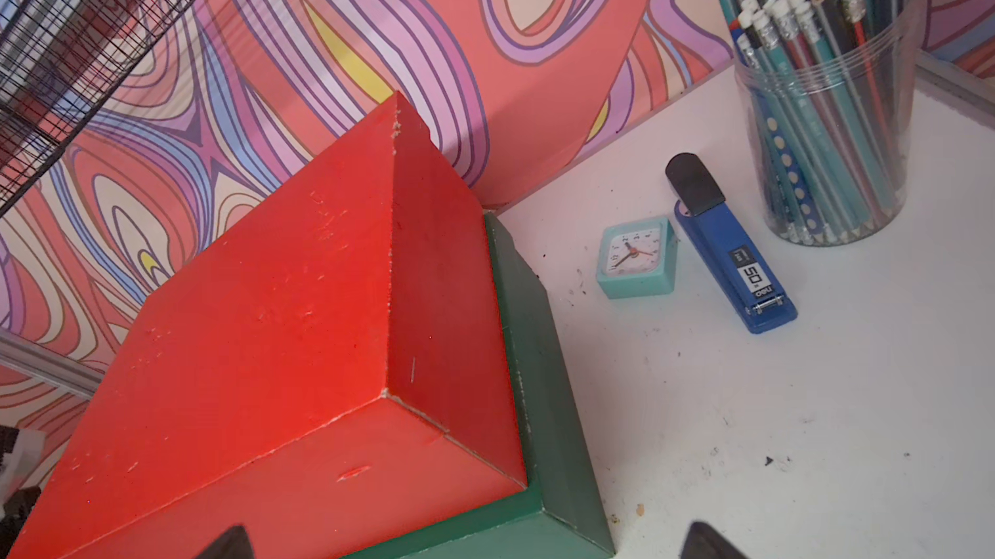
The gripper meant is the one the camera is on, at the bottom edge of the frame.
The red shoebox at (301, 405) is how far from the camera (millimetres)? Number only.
195
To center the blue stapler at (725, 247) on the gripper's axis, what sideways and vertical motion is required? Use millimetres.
right 192, down 30
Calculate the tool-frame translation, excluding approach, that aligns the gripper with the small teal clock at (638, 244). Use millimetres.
right 152, down 53
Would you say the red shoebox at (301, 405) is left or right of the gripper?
left
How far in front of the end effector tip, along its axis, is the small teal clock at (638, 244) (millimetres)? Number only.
325
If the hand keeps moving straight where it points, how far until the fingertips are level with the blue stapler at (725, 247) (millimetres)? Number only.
257
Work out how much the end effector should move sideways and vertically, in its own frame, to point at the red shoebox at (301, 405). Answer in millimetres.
left 76, down 39
